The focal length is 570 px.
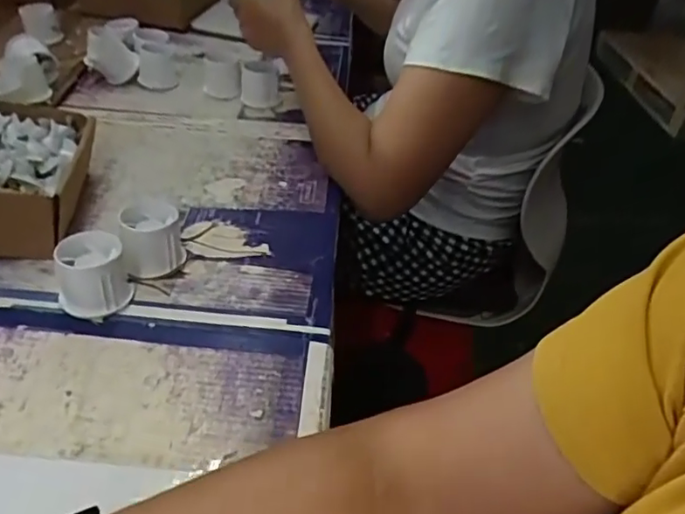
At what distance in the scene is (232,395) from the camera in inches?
16.37

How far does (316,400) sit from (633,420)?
0.225 metres

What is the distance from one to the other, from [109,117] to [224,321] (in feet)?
1.388

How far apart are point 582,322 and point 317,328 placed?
0.241 metres

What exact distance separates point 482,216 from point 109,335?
0.515 m

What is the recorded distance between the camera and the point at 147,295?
0.483m

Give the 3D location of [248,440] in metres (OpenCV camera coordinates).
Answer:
(-0.064, 0.125, 0.389)

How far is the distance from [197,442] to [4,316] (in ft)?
0.663

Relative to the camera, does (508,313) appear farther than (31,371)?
Yes

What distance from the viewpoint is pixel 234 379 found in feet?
1.398

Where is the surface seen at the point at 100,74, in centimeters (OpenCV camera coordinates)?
(-35.4, -26.6, 82.3)

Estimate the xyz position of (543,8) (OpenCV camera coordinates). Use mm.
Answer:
(200, -247, 579)

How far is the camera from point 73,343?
1.430 ft

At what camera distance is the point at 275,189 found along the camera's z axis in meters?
0.639

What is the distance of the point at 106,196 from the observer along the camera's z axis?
0.622 meters

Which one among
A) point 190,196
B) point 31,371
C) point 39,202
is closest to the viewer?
point 31,371

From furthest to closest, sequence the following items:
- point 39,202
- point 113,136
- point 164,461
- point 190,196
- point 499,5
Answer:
point 113,136
point 190,196
point 499,5
point 39,202
point 164,461

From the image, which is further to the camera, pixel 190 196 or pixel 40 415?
pixel 190 196

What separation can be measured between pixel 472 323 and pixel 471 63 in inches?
16.57

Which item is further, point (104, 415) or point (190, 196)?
point (190, 196)

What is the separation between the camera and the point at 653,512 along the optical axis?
231mm

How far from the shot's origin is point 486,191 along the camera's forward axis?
29.34 inches

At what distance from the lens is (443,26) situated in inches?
23.58
